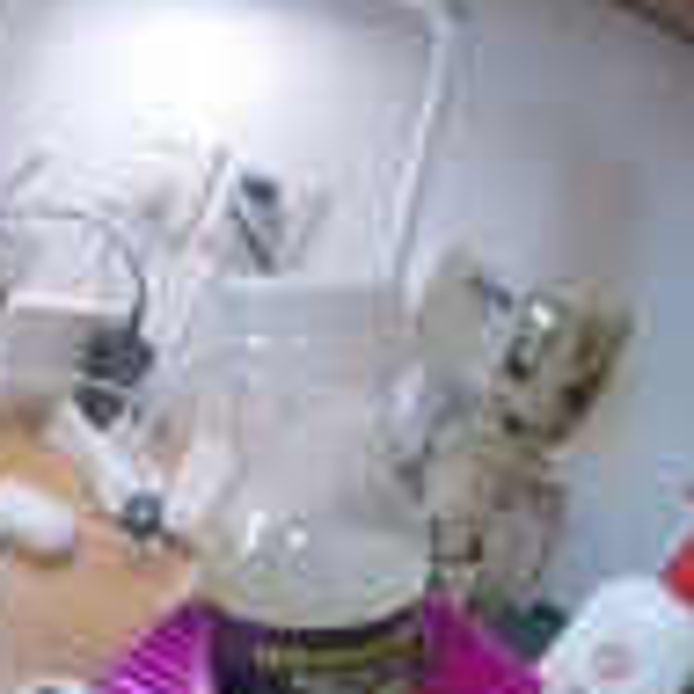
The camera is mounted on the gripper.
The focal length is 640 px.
the surface at (493, 230) camera range = 484 millimetres
the surface at (25, 471) depth value = 390 millimetres
the surface at (661, 595) camera range = 277 millimetres
